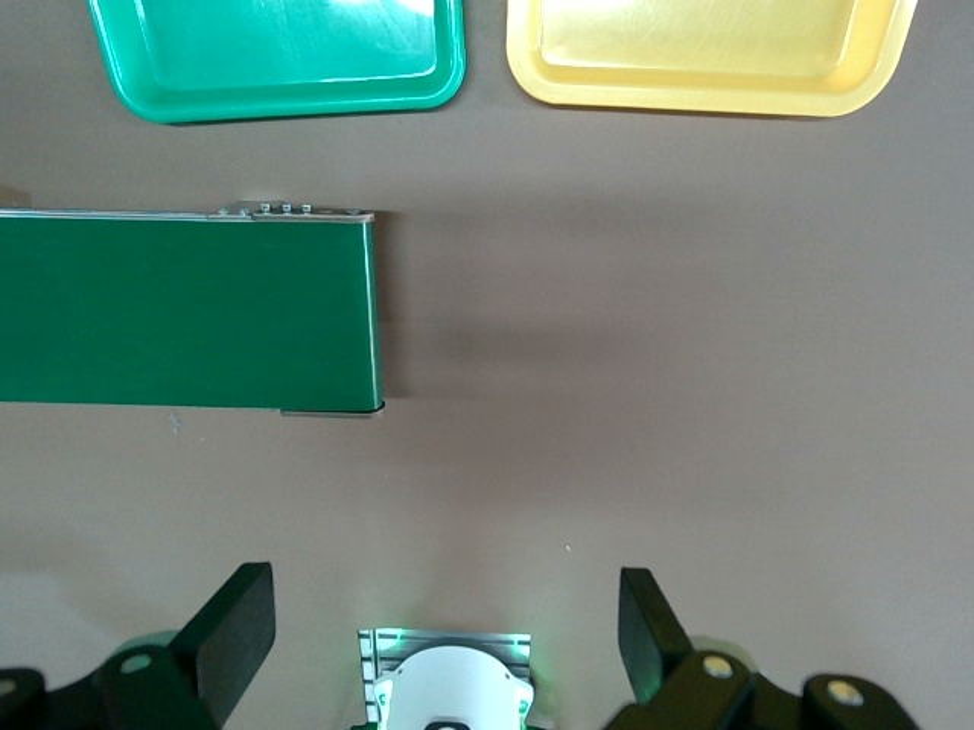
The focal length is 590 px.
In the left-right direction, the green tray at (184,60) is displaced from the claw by 211 mm to the left.
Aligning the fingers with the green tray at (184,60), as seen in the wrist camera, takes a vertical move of 254 mm up.
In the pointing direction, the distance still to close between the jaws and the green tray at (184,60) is 298 mm.
